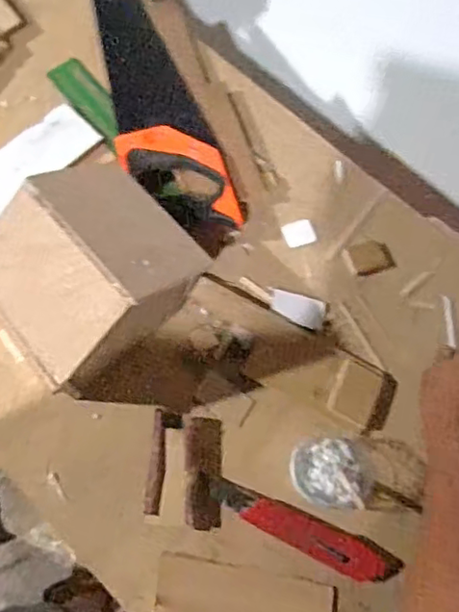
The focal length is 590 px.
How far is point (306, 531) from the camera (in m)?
0.565
